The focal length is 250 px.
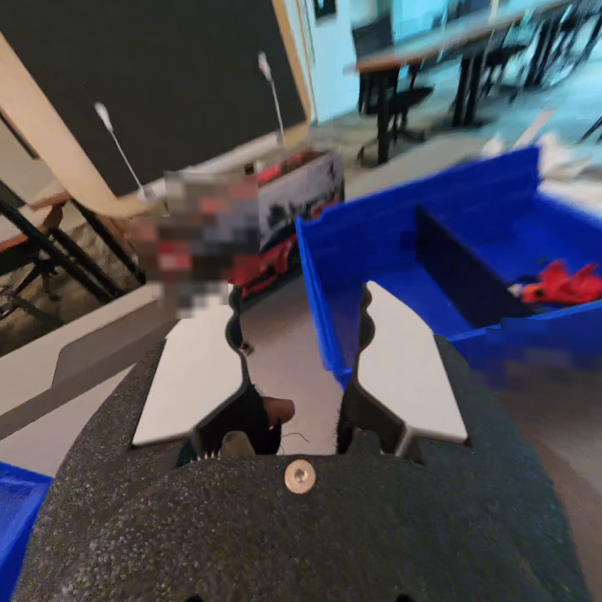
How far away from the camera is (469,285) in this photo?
238mm

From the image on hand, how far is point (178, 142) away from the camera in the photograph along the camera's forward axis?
31.8 centimetres

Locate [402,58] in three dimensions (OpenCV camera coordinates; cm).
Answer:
(68.5, -163.7, 170.5)

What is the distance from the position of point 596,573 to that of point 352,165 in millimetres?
3009

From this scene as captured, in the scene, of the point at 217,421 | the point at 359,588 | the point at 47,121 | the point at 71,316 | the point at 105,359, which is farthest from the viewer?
the point at 71,316

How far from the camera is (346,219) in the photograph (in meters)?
0.303

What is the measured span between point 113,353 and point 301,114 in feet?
1.450

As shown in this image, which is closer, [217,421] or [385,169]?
[217,421]

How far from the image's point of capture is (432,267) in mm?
303

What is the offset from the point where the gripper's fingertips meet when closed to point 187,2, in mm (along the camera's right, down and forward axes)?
(-127, -327, 140)

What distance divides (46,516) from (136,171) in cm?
36.4

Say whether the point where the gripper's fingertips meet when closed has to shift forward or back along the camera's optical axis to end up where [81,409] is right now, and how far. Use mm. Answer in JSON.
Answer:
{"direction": "forward", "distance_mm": 158}

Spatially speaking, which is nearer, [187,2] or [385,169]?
[187,2]

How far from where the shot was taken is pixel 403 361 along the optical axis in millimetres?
80

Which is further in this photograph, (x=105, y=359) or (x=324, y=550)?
(x=105, y=359)

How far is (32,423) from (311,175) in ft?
1.489

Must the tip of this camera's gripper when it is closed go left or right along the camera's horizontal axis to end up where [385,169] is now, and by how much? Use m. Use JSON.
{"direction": "right", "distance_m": 0.203}

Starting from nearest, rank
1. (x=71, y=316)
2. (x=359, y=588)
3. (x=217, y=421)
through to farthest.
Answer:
(x=359, y=588) < (x=217, y=421) < (x=71, y=316)

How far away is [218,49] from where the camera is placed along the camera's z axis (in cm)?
30.7

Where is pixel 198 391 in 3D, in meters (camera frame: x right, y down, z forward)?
(-0.029, 0.026, 0.072)

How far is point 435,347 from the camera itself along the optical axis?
84 millimetres

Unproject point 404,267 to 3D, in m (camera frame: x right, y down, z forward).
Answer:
(0.139, -0.044, 0.338)

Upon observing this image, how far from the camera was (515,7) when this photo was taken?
2.133 metres

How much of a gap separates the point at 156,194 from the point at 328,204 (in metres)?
0.222

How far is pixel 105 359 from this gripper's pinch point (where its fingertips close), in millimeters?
361

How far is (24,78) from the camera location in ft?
0.829

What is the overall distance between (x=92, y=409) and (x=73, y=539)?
337 mm
